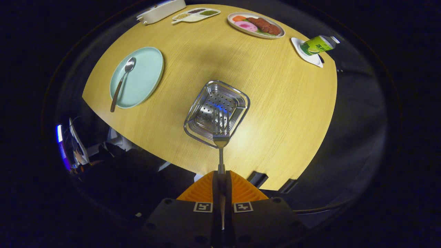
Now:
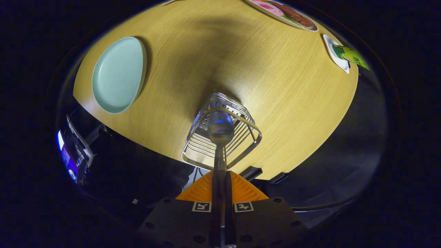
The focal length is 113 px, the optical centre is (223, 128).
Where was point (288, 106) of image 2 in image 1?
[274, 101]
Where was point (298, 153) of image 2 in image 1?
[300, 152]
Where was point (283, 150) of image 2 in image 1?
[284, 148]
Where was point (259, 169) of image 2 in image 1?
[264, 174]
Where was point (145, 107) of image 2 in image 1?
[154, 107]
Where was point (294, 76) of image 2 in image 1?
[273, 77]
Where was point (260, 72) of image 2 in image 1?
[245, 77]
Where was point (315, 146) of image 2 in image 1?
[316, 143]
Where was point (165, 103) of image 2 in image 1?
[172, 103]
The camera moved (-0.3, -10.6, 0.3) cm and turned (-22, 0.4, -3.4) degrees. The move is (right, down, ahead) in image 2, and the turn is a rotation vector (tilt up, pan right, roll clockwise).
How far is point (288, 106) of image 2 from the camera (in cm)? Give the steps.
Same point in image 1: (274, 101)
Lens distortion: too large to triangulate
Depth by eye ≈ 20.7 cm
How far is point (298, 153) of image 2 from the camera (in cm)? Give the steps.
Same point in image 1: (300, 152)
Lens distortion: too large to triangulate
Depth by eye ≈ 29.7 cm
